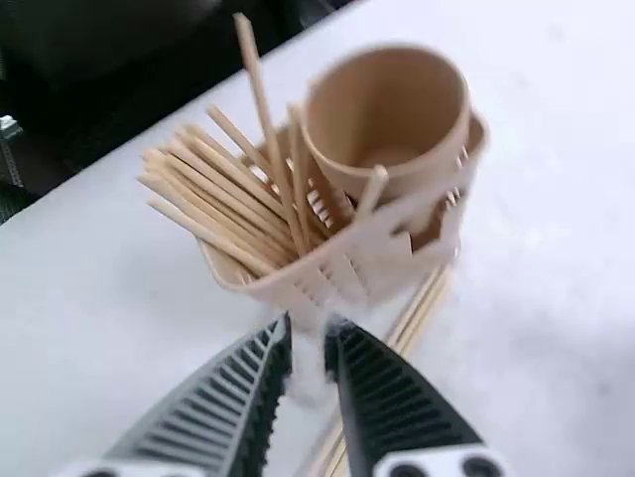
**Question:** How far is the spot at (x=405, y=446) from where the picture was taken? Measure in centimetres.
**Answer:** 8.2

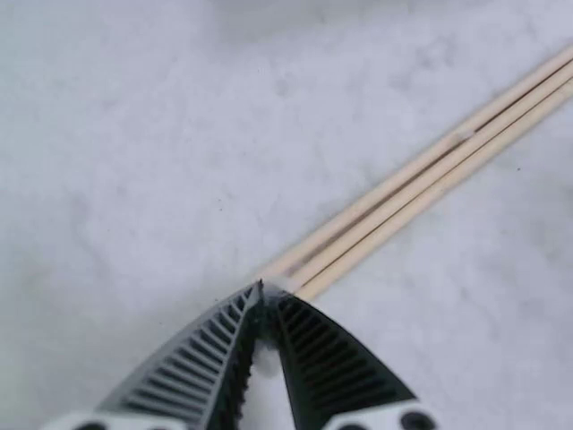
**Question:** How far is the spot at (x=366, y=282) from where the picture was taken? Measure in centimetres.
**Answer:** 14.2

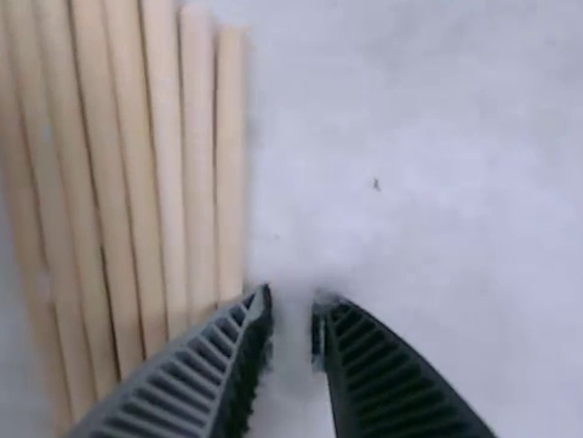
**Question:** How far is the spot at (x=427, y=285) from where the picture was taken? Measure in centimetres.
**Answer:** 12.5

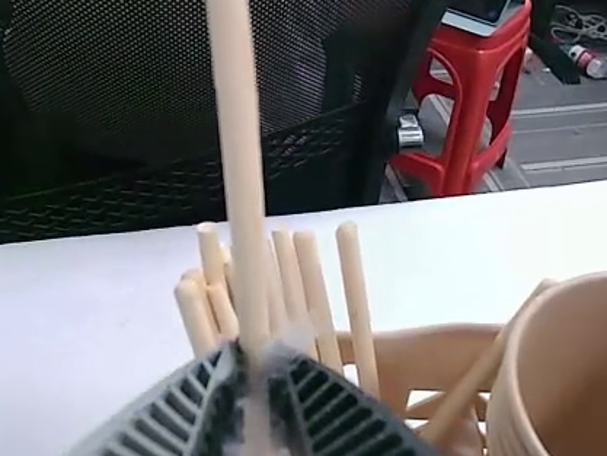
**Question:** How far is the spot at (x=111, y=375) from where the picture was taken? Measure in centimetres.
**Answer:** 34.7

